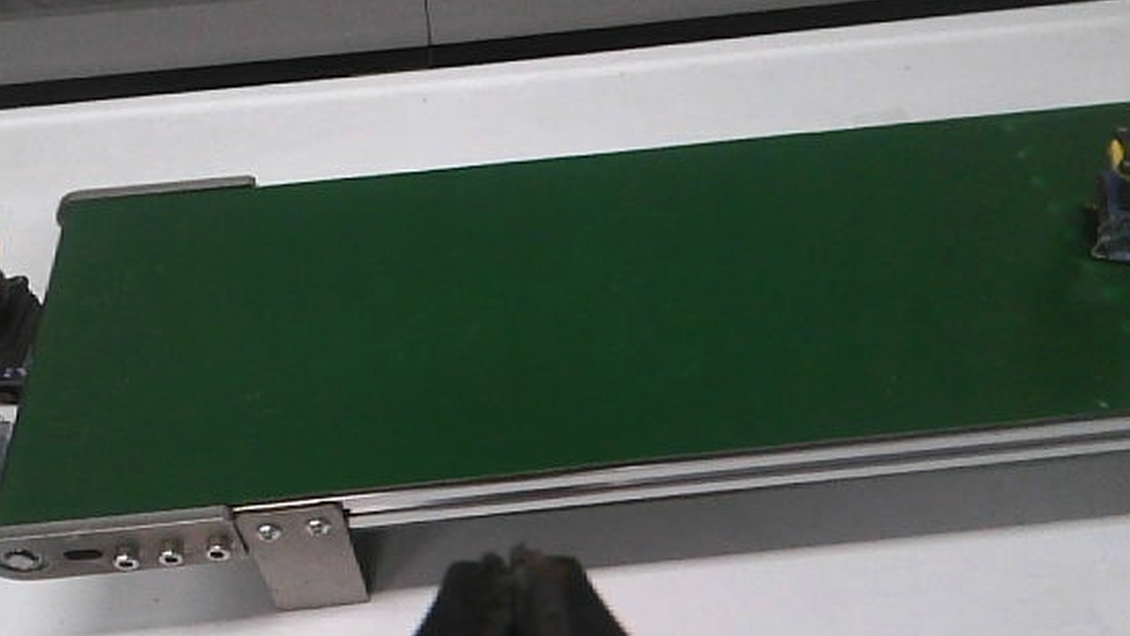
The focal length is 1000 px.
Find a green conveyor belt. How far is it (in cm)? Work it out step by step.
Pixel: (869, 283)
Opposite edges: (35, 364), (1116, 264)
Size in pixels = √((1116 − 35)² + (364 − 264)²) = 1086 px
True size ≈ 38.4 cm
Depth = focal length × true size / size in pixels = 1000 × 38.4 / 1086 = 35.4 cm
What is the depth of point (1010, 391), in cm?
33.0
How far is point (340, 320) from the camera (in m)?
0.361
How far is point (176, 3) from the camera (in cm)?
51.5
